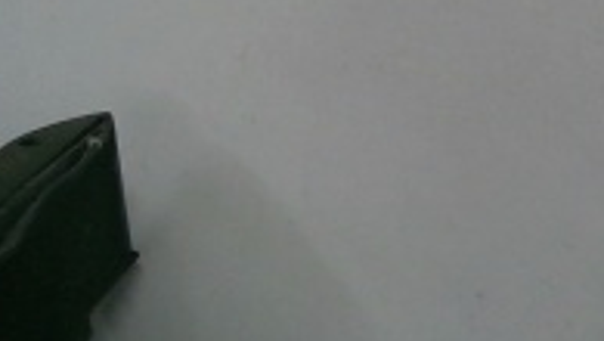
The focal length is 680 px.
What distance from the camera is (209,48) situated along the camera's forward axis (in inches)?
4.45

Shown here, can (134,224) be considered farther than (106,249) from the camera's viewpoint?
Yes

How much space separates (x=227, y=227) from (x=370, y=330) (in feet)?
0.083

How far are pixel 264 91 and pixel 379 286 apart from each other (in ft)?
0.117

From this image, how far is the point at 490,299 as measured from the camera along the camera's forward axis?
0.093 metres

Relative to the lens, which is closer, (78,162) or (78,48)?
(78,162)

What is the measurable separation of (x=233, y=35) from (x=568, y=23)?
0.056m

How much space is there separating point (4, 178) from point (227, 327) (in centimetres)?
3.8

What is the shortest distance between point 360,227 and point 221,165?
0.077 feet

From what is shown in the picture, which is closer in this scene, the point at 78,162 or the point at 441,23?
the point at 78,162

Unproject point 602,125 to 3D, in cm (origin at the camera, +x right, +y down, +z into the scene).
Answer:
(4.7, -0.7, 9.9)

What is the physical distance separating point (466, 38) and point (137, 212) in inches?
2.27

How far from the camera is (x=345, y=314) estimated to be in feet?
0.313

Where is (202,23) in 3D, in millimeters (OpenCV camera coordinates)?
(-16, -25, 115)

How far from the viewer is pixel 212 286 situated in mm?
99

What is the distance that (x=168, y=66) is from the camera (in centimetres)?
11.3

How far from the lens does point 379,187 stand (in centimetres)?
10.1

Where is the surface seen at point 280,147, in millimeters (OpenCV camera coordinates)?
(-3, -4, 105)

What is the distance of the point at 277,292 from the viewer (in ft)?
0.320

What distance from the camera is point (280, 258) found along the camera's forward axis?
99 millimetres

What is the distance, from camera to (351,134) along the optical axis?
0.342 feet
